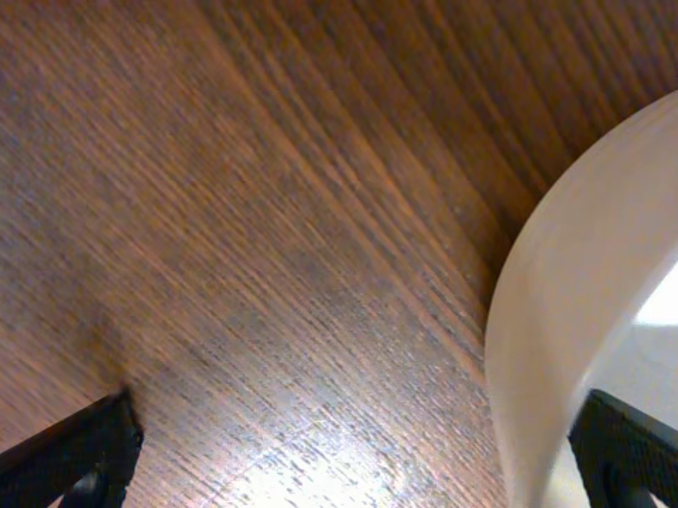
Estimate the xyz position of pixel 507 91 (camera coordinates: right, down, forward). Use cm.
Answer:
(3.1, -3.0, 8.2)

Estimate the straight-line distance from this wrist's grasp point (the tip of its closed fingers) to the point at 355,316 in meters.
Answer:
0.02

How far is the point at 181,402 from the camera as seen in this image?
10.0 cm

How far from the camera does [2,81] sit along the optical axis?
0.08m

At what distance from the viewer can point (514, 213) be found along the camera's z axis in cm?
9.0

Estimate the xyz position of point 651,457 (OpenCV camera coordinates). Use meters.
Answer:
(0.049, 0.032, 0.069)

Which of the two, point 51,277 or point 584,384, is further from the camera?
point 51,277

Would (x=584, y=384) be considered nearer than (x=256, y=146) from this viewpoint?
Yes

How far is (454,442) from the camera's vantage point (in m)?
0.11

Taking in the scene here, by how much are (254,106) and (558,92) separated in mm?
55

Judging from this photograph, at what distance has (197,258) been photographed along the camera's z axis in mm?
90

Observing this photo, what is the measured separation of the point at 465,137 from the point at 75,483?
9.1 cm

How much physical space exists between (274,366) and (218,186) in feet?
0.13

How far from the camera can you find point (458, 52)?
0.261ft

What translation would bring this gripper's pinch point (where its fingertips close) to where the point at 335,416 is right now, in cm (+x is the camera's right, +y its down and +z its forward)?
(-0.4, 0.3, 0.9)

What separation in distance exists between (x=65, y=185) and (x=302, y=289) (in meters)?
0.05

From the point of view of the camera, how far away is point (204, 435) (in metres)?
0.10

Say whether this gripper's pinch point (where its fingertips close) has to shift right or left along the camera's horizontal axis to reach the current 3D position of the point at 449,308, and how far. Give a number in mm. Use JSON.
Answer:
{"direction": "right", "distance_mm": 20}

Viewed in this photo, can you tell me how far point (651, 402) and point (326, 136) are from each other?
0.10 m

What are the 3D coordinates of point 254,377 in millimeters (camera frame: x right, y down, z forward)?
(-18, 27, 99)

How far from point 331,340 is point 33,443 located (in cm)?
5.3

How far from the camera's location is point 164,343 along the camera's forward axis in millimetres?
95

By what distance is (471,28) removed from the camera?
0.08 metres

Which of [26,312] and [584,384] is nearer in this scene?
[584,384]
